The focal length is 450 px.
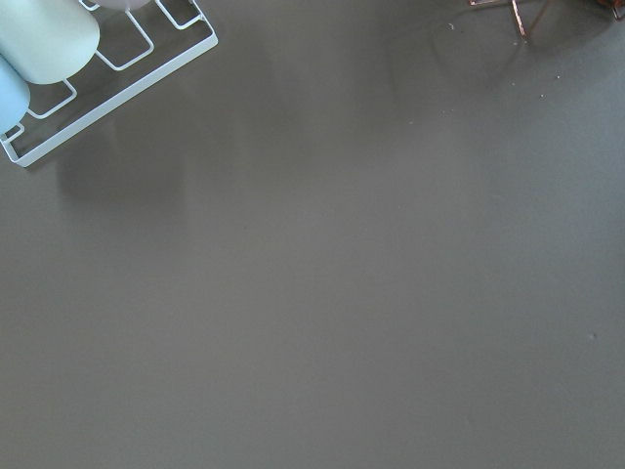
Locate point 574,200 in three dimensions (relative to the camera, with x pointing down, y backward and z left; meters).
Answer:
(-0.031, -0.388, -0.224)

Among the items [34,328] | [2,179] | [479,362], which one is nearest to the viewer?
[479,362]

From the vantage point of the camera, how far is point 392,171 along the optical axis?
404 mm

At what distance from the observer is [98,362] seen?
0.39 m

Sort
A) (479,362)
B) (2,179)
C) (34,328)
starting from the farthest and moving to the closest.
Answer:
1. (2,179)
2. (34,328)
3. (479,362)

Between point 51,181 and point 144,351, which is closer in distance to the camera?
point 144,351

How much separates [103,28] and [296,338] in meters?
0.35

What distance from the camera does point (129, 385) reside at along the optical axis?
0.39m

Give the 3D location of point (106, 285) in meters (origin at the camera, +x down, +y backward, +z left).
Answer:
(0.043, -0.403, 0.183)

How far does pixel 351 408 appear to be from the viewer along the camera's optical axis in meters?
0.37

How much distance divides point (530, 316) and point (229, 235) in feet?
0.87

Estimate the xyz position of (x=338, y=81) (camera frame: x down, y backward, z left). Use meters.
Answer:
(-0.145, -0.423, -0.024)

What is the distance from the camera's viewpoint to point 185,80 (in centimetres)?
43.5

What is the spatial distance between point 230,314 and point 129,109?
0.718 feet

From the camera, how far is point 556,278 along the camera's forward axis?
37.8 centimetres

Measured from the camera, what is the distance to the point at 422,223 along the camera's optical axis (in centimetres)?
39.4

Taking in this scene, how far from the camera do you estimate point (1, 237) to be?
41.9 cm

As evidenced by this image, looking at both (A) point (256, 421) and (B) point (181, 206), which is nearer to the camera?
(A) point (256, 421)

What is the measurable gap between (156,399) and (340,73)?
1.088ft

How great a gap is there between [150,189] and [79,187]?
0.07 m

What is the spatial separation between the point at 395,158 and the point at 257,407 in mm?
244

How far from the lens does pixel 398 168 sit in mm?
404

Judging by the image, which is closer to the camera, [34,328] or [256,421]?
[256,421]
